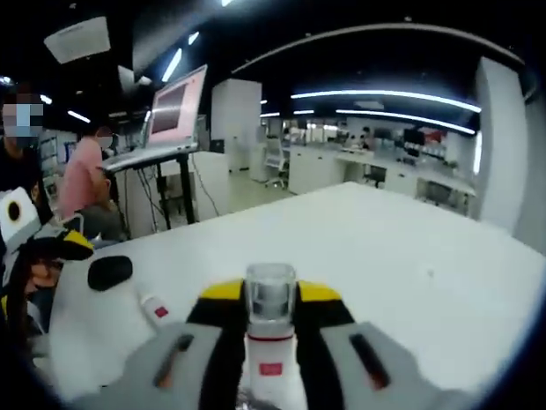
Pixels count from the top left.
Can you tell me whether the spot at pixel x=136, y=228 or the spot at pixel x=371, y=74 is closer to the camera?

spot at pixel x=136, y=228

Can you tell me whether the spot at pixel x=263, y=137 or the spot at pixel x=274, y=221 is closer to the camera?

spot at pixel x=274, y=221

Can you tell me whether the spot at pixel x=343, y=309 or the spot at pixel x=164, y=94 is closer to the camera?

spot at pixel x=343, y=309

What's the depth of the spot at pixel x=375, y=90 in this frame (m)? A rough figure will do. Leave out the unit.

3.4

